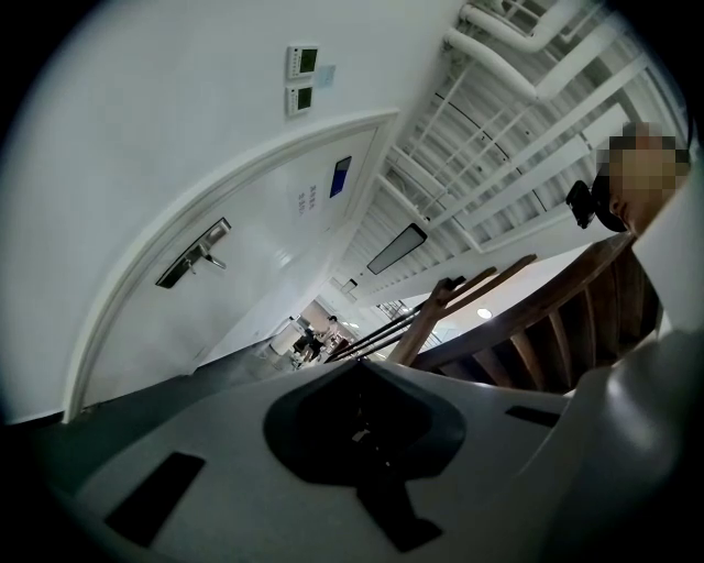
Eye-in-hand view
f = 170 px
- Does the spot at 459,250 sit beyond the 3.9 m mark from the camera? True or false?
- False
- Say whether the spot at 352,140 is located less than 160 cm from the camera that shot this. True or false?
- True
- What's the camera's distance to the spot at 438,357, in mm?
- 1114 mm
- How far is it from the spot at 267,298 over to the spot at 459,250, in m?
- 2.021 m
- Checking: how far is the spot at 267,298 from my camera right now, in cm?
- 151.8 cm
